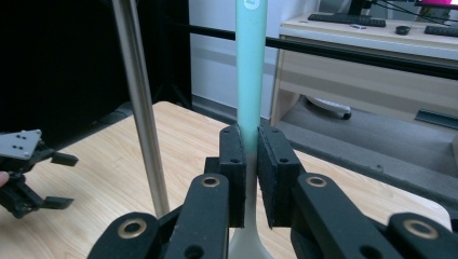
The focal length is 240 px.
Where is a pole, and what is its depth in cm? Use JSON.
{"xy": [142, 108], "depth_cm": 22.2}
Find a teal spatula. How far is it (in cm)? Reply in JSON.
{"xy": [251, 69], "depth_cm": 8.6}
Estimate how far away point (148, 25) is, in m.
1.61
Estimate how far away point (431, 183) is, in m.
1.30
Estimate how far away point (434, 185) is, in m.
1.30
